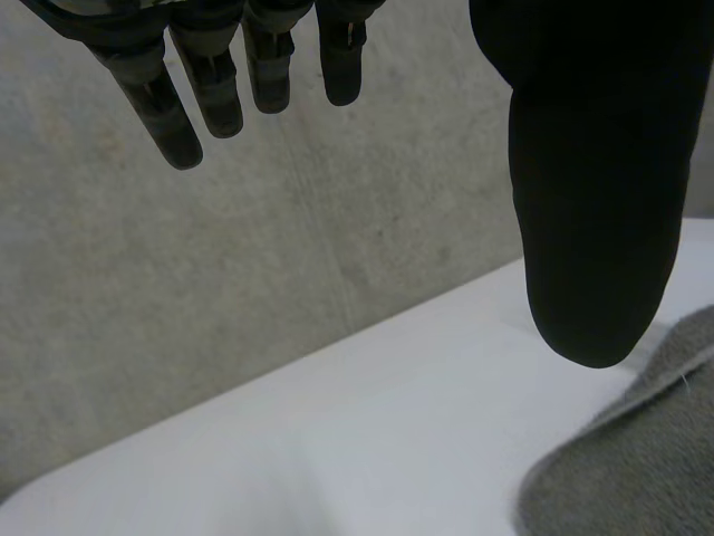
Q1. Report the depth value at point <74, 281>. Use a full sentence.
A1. In this image, the depth of point <74, 281> is roughly 60.3 cm.

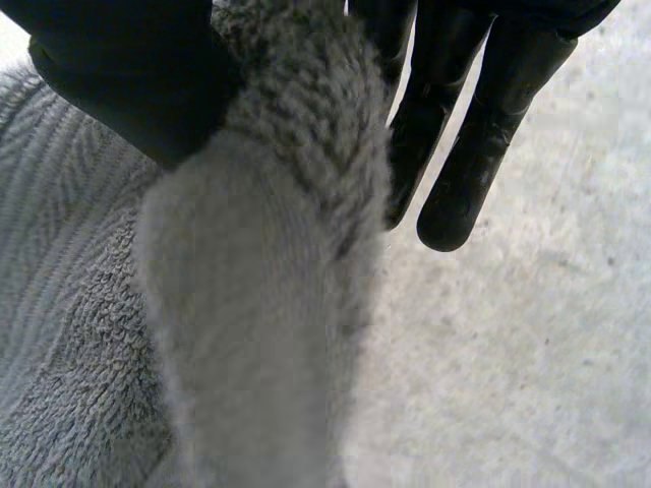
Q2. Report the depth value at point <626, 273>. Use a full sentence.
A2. In this image, the depth of point <626, 273> is roughly 57.7 cm.

